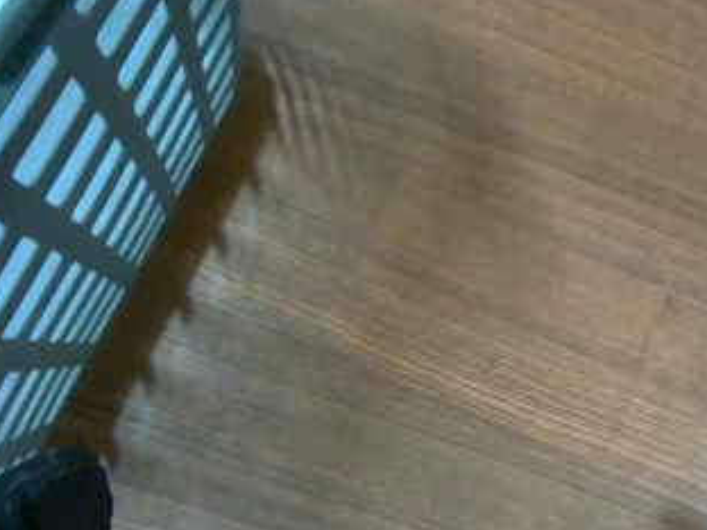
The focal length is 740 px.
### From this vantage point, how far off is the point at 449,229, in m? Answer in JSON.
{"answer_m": 0.399}

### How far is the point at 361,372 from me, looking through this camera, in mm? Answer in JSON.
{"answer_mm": 387}

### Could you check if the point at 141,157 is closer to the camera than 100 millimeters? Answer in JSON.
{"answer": false}

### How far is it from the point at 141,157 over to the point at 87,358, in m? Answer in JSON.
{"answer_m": 0.122}

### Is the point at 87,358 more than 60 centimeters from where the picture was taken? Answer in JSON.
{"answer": false}

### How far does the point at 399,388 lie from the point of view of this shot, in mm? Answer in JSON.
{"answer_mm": 385}

